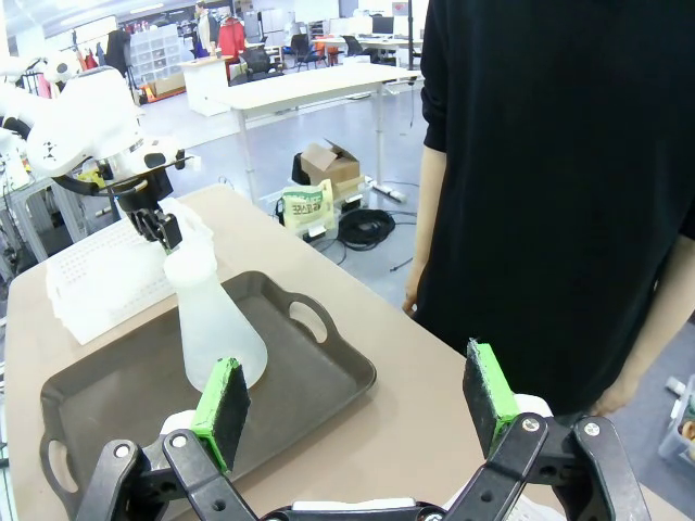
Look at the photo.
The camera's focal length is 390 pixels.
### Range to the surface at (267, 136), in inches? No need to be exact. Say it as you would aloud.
One hundred fifty-five inches.

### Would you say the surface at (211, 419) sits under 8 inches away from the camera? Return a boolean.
True

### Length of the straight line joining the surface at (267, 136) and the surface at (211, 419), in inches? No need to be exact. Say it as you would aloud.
One hundred sixty-five inches.

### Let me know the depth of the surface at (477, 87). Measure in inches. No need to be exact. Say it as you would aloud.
Fifteen inches.

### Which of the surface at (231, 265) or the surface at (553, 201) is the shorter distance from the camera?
The surface at (553, 201).

